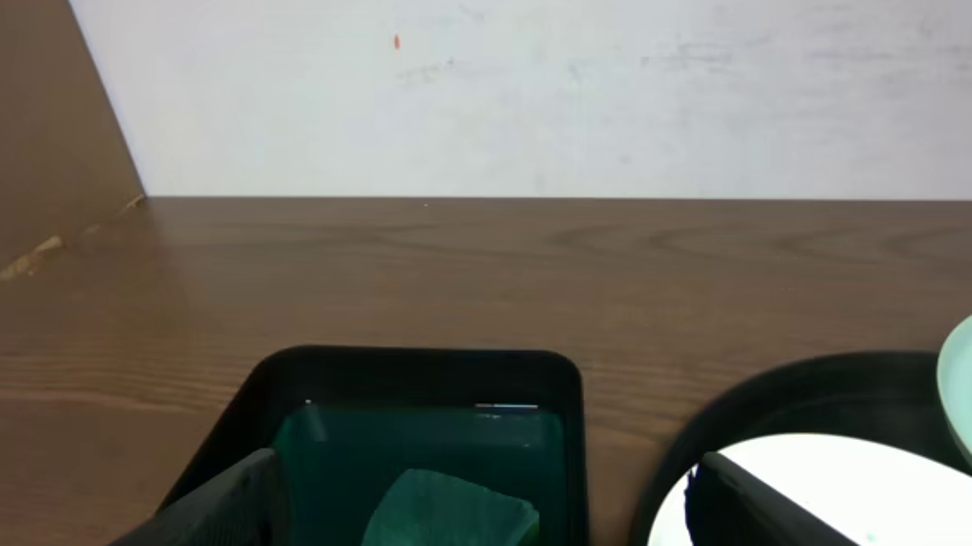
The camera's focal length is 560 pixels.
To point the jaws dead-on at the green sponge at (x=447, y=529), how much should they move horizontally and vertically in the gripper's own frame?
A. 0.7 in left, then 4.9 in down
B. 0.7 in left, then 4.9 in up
A
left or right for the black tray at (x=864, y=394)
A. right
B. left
A
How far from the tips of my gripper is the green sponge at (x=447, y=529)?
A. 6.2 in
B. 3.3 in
A
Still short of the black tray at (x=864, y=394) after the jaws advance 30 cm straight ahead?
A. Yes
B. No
B
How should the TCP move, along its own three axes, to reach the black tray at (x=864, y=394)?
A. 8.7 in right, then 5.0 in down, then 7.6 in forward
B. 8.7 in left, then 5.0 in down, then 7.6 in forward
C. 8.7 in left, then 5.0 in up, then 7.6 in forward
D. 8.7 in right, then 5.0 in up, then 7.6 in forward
A
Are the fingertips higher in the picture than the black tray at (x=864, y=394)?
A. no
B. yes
A
